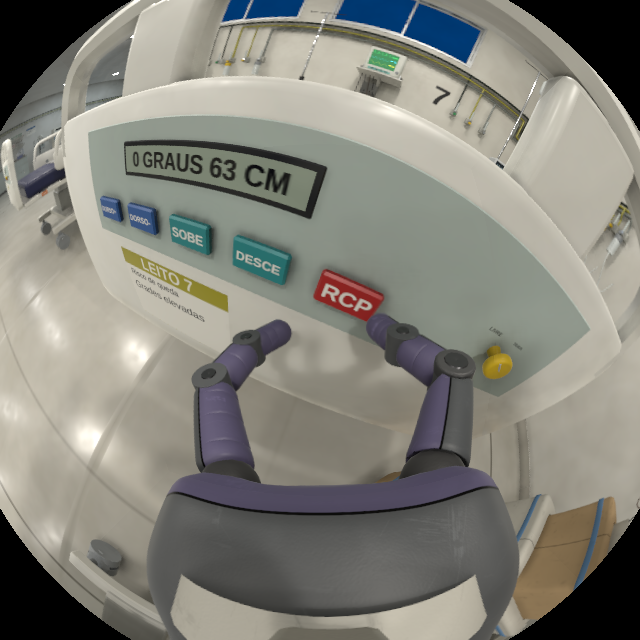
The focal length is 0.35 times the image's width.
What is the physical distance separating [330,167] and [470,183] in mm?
83

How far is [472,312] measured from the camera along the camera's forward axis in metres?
0.149

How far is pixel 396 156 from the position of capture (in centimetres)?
9.6

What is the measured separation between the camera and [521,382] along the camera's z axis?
0.599 feet

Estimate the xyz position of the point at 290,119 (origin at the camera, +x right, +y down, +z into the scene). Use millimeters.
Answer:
(-17, -117, 93)

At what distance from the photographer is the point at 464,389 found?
0.217ft

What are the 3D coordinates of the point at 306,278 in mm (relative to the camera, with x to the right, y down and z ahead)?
(-11, -33, 175)

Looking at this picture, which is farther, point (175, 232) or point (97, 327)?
point (97, 327)

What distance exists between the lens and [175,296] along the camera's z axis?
25.3 cm

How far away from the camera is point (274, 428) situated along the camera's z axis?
746 mm

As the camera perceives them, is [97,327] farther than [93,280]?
No

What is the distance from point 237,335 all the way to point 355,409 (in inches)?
10.53

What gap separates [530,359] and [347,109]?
26.7 centimetres

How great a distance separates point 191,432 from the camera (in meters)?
0.635

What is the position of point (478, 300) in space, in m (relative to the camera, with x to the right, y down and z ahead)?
(0.120, -0.015, 0.140)

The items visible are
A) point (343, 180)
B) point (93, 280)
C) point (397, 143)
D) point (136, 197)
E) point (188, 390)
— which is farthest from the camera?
point (93, 280)

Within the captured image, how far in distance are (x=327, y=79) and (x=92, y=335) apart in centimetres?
269.0

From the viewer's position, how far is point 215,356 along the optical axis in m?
0.341

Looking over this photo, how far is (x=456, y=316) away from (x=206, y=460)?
0.601ft

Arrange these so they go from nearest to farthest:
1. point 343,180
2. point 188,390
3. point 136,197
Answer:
point 343,180 → point 136,197 → point 188,390

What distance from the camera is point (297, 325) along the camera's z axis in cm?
22.2

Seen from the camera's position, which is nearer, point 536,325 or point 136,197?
point 536,325

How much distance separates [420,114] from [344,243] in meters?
2.355
